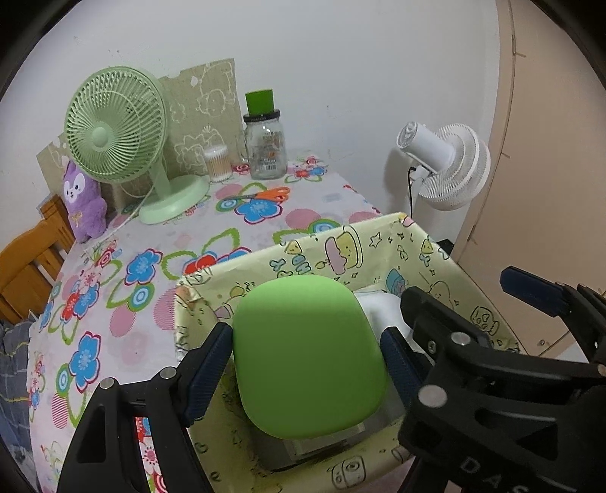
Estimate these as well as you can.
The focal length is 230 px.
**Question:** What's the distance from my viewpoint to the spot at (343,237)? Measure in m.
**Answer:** ~0.179 metres

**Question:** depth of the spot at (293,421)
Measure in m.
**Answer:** ~0.088 metres

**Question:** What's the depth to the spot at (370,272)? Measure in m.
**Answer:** ~0.215 metres

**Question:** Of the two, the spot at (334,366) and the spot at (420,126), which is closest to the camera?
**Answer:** the spot at (334,366)

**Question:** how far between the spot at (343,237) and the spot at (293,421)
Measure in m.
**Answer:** ~0.134 metres

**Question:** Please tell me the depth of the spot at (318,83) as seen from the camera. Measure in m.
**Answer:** ~0.462 metres

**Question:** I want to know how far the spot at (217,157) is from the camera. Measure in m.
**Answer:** ~0.439 metres

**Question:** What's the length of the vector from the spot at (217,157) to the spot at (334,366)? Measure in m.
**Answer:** ~0.483 metres

